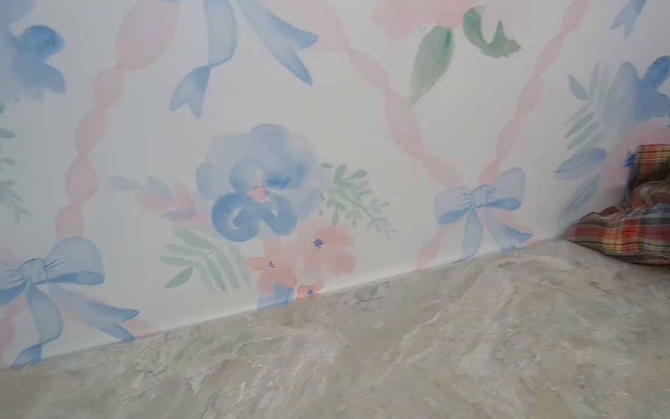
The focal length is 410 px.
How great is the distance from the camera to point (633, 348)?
15.04 inches

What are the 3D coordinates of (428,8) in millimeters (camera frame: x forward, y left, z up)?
(481, -111, 215)

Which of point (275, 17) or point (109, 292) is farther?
point (109, 292)

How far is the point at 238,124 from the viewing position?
490mm

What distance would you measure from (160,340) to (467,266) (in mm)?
406

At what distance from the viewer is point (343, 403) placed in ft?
1.267

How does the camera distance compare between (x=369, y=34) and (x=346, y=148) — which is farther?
(x=346, y=148)

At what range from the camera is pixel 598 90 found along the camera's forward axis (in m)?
0.546

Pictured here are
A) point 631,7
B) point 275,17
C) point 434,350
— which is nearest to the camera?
point 434,350

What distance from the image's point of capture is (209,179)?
1.655 ft

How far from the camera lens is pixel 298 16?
0.463 metres

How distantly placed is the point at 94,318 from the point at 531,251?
1.927 ft

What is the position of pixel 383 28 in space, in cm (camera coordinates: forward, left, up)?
(48.0, -5.8, 19.2)

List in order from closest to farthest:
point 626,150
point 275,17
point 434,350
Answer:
point 434,350 < point 275,17 < point 626,150

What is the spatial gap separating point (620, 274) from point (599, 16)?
31.1 centimetres

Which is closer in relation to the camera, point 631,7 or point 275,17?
point 275,17

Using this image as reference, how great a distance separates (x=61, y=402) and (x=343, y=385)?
0.299m

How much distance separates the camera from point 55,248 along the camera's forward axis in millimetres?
503

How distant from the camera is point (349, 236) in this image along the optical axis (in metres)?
0.559

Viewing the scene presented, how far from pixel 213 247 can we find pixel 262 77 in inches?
8.04

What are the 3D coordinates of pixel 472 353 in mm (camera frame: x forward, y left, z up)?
(415, -147, -143)

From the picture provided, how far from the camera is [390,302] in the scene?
20.08 inches

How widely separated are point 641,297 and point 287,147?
451mm
